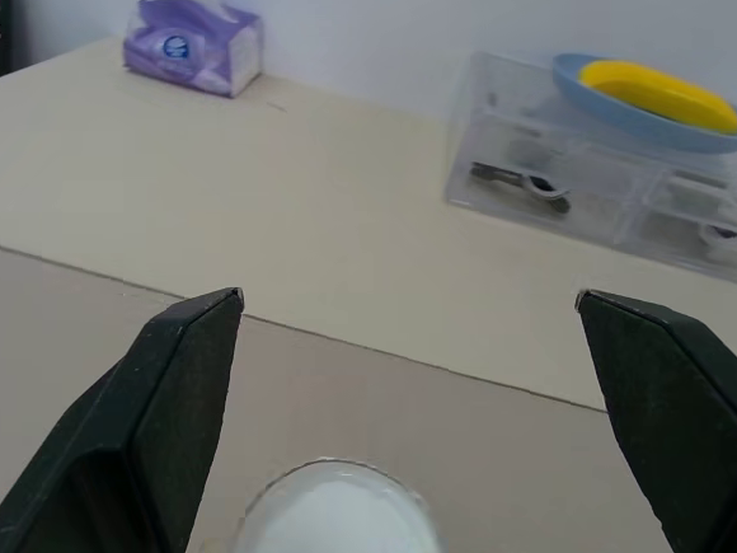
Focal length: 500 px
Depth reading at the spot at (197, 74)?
approx. 53.4 cm
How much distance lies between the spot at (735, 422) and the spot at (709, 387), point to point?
approx. 0.6 cm
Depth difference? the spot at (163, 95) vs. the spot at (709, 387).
approx. 45.4 cm
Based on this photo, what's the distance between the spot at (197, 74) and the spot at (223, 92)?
approx. 3.1 cm
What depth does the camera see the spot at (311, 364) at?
approx. 27.6 cm
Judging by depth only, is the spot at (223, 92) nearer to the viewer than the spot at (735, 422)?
no
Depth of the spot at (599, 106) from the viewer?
approx. 44.1 cm
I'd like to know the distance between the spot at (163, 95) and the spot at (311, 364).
approx. 38.7 cm
